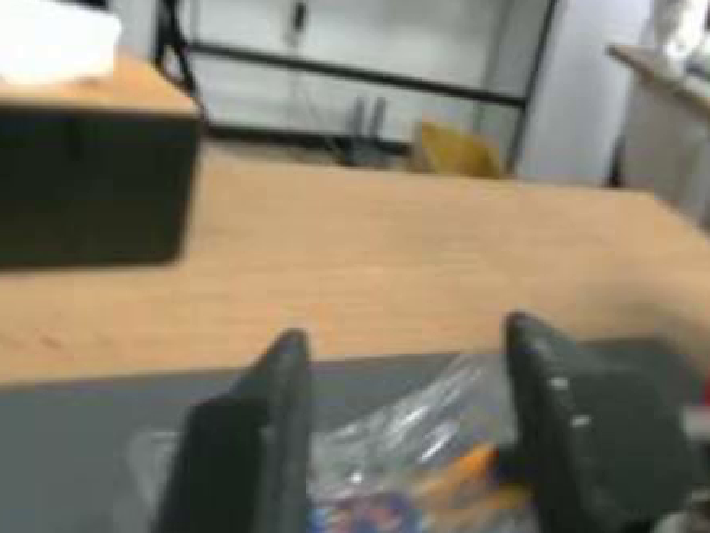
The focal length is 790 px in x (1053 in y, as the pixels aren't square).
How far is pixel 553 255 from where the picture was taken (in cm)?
72.5

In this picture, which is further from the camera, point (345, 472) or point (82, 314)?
point (82, 314)

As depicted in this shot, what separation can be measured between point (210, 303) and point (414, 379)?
0.14 metres

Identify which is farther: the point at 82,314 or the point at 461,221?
the point at 461,221

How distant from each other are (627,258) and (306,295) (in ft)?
1.25

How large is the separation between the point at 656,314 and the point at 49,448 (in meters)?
0.52

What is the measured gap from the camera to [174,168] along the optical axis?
489 mm

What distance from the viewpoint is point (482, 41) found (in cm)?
354.2

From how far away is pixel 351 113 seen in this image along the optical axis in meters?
3.32

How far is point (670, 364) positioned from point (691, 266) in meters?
0.23

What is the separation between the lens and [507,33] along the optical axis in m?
3.56

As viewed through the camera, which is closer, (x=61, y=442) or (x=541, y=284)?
(x=61, y=442)

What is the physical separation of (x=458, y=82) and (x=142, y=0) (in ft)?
4.99

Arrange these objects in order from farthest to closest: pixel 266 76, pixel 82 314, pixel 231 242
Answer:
1. pixel 266 76
2. pixel 231 242
3. pixel 82 314

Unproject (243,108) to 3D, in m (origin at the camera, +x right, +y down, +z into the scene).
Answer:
(-0.431, -0.454, 3.066)

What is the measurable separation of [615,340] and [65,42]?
0.43 meters

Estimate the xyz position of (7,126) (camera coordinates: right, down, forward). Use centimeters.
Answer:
(-18.8, -5.6, 42.3)

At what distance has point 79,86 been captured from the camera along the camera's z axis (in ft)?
1.53

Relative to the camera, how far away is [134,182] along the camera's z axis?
476 millimetres

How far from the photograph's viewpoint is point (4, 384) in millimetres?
384

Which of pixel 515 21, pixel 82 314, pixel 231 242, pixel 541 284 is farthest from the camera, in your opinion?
pixel 515 21

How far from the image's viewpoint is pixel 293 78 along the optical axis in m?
3.12

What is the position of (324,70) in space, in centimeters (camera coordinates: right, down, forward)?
(-12.2, -58.2, 316.3)
